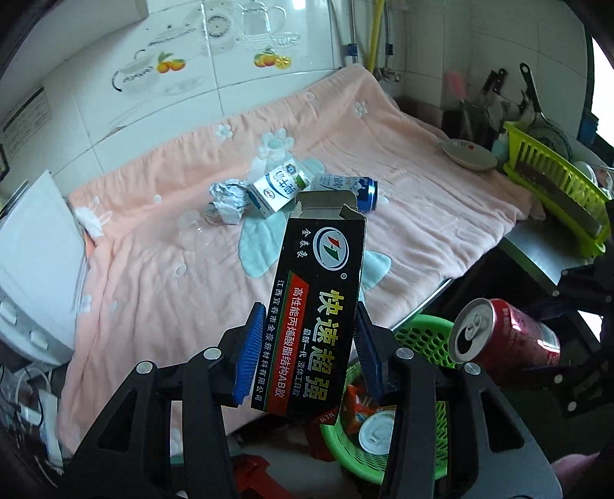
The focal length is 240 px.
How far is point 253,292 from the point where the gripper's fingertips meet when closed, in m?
0.198

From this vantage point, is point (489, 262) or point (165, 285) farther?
point (489, 262)

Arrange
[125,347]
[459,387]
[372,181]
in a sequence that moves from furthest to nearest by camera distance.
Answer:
[372,181], [125,347], [459,387]

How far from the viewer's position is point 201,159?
0.467 meters

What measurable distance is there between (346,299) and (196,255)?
332 millimetres

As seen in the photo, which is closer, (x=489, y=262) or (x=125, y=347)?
(x=125, y=347)

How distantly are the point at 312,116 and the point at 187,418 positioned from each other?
2.038 ft

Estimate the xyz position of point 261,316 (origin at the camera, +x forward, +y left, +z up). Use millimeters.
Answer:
(111, 23, -34)

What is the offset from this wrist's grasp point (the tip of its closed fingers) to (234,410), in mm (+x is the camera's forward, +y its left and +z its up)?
(60, 76, -131)

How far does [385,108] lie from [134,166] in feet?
2.130

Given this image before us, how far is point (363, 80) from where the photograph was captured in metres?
0.511

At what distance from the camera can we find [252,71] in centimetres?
43.5

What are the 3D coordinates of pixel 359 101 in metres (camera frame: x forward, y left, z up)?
(0.544, -0.136, 0.398)

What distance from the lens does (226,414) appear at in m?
0.187

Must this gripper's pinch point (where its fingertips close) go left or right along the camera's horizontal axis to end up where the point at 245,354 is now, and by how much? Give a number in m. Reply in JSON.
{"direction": "left", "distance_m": 0.024}

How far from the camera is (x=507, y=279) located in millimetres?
410

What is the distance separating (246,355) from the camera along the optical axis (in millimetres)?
84

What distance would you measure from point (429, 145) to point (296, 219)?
65.5 cm

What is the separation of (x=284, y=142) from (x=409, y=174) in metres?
0.319

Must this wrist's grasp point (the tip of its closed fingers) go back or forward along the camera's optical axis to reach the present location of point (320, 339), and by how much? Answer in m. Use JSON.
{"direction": "back", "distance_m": 0.027}

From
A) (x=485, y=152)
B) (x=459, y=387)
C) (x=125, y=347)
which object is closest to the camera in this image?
(x=459, y=387)

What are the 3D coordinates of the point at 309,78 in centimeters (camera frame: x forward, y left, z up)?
(51.4, -0.2, 45.0)

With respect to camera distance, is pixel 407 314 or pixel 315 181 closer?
pixel 407 314

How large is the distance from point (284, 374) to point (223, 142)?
51.5 centimetres

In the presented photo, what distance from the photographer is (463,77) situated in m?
0.556

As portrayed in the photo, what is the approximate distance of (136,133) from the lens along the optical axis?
0.377 metres

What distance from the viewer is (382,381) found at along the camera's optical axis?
67mm
